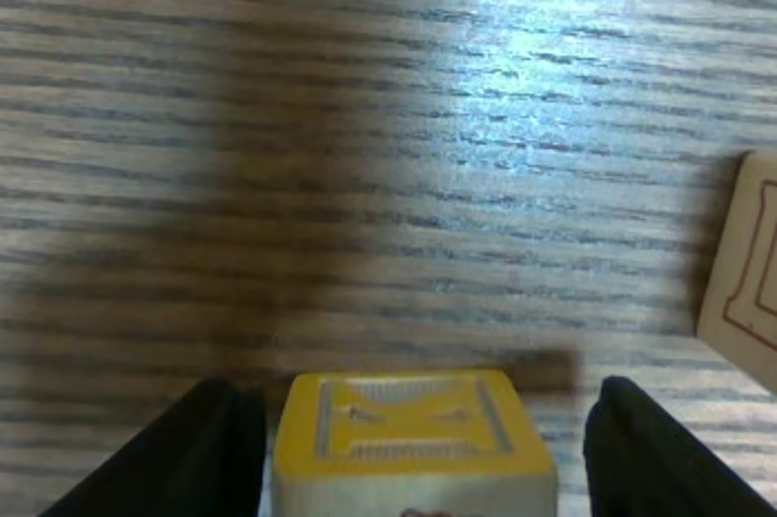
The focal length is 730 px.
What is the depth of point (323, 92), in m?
0.101
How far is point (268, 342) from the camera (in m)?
0.104
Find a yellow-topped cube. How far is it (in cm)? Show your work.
Location: (412, 428)
Opposite edges: (274, 464), (555, 464)
Size in pixels = 555 - 274 = 281 px
Real size ≈ 3.0 cm
Distance = focal length × real size / size in pixels = 730 × 3.0 / 281 = 7.8 cm
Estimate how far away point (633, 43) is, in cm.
10.3
